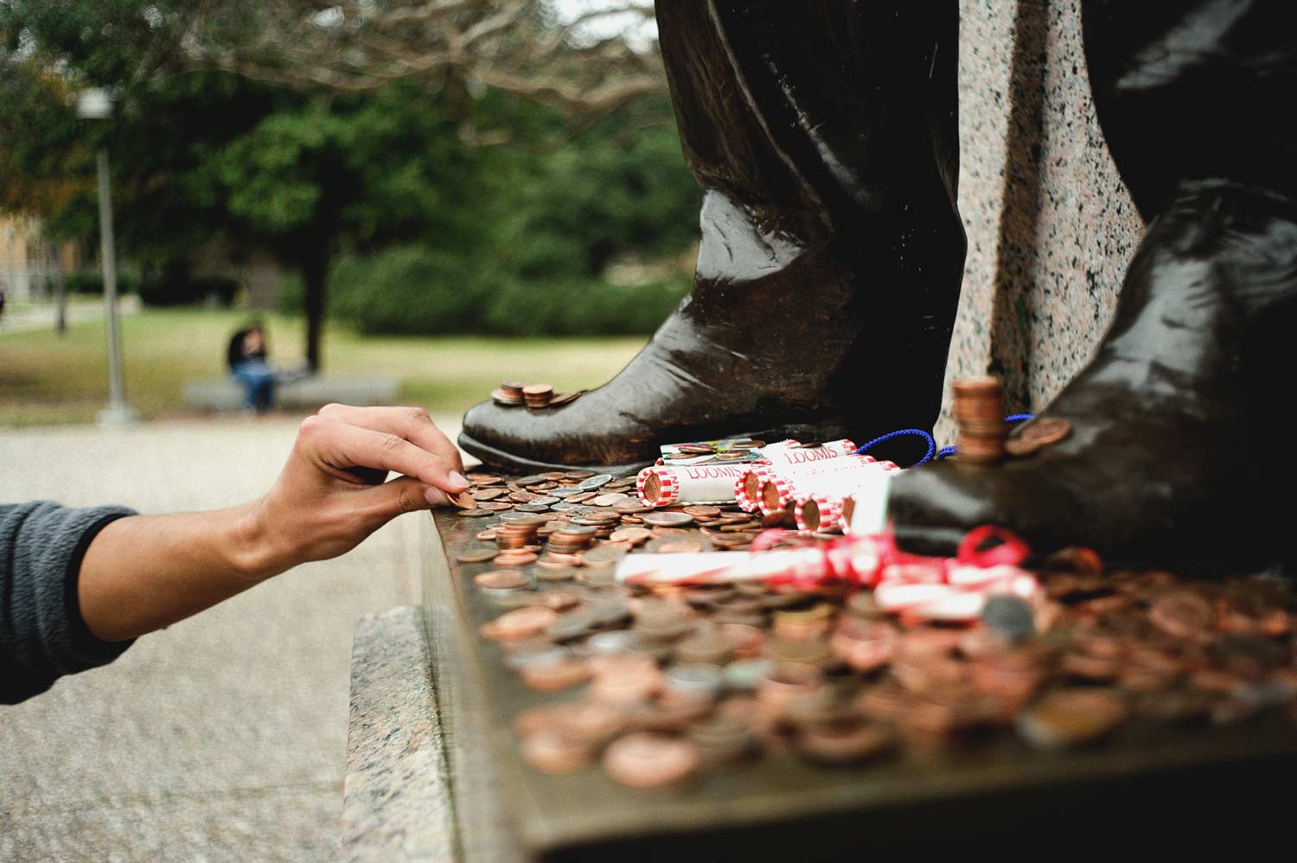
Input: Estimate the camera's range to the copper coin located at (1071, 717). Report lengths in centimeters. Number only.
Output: 25.6
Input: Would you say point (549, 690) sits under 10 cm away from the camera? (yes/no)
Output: no
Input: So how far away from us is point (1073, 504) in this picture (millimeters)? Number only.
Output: 317
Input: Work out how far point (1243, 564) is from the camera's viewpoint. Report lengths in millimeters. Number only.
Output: 323
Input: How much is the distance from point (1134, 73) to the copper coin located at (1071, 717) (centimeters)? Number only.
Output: 18.0
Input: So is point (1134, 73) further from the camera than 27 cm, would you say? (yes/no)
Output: yes
